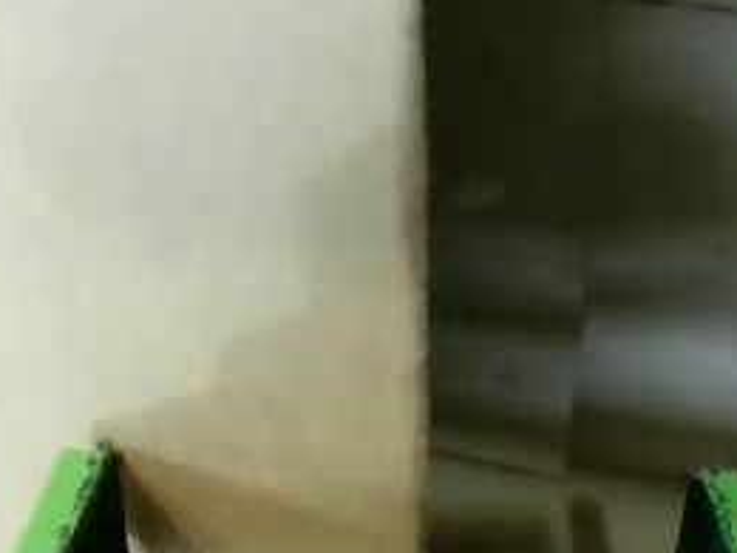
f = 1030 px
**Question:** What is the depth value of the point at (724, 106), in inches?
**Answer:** The camera is 7.9 inches from the point at (724, 106).

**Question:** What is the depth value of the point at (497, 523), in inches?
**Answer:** The camera is 9.6 inches from the point at (497, 523).

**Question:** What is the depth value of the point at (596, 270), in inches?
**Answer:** The camera is 9.0 inches from the point at (596, 270).

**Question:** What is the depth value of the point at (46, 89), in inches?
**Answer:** The camera is 4.8 inches from the point at (46, 89).

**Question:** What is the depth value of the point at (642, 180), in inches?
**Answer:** The camera is 8.4 inches from the point at (642, 180).

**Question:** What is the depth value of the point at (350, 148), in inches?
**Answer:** The camera is 4.3 inches from the point at (350, 148).

